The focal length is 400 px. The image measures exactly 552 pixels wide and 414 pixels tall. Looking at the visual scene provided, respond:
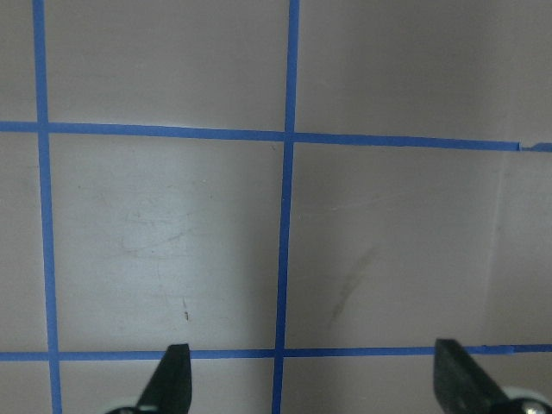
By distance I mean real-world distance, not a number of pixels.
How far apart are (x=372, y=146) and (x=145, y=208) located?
9.71 inches

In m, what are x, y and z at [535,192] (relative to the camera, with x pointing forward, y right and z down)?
(0.453, 0.291, -0.015)

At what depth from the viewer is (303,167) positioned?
0.42 meters

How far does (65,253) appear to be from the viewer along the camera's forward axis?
16.17 inches

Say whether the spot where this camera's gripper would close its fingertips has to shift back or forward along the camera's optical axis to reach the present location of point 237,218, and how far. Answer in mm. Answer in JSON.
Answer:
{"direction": "forward", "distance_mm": 263}

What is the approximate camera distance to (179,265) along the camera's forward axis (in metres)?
0.42

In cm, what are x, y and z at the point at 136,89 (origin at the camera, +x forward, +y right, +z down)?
(39.3, -14.1, -11.5)

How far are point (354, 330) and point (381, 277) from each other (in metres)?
0.07

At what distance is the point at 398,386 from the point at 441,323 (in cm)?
9.1

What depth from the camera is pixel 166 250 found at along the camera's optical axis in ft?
1.38

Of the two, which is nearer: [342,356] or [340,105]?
[340,105]

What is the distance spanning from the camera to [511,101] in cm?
43.3

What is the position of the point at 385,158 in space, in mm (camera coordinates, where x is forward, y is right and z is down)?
(429, 114, -52)

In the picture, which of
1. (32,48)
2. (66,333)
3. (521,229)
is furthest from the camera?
(521,229)

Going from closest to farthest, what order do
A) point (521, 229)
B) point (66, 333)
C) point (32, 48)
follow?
point (32, 48) < point (66, 333) < point (521, 229)

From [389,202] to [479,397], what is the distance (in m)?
0.34

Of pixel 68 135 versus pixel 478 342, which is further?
pixel 478 342

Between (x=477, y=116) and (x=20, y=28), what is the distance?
0.47m

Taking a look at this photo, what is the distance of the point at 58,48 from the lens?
380 millimetres

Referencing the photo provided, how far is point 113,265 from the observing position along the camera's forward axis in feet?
1.37

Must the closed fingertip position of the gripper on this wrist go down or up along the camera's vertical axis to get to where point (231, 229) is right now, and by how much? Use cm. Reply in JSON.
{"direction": "up", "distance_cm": 3.3}

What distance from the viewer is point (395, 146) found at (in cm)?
42.8

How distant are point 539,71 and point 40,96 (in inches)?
20.34

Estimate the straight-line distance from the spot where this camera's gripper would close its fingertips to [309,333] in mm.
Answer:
304

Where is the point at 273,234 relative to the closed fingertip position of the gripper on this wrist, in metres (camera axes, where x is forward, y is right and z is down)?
(0.269, -0.018, -0.028)

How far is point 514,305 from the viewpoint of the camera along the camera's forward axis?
472mm

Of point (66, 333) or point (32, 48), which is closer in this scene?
point (32, 48)
